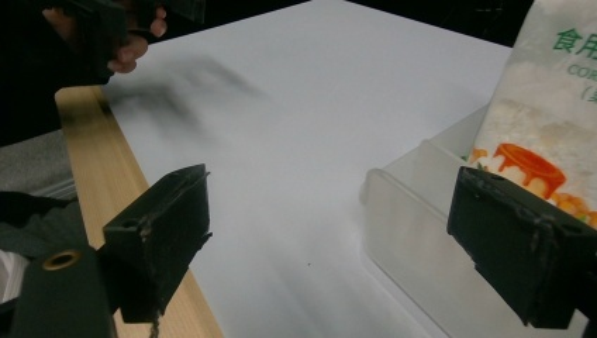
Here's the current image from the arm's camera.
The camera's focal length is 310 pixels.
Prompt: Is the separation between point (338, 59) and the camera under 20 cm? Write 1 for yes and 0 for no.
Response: 0

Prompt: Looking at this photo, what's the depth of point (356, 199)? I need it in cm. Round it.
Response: Maybe 25 cm.

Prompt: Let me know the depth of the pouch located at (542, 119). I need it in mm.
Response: It's about 171 mm away.

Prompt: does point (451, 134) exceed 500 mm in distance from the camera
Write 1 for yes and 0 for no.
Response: 0

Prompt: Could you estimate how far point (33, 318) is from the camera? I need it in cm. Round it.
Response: That's 5 cm.

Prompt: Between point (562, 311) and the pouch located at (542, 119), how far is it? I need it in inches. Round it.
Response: Looks like 6 in.

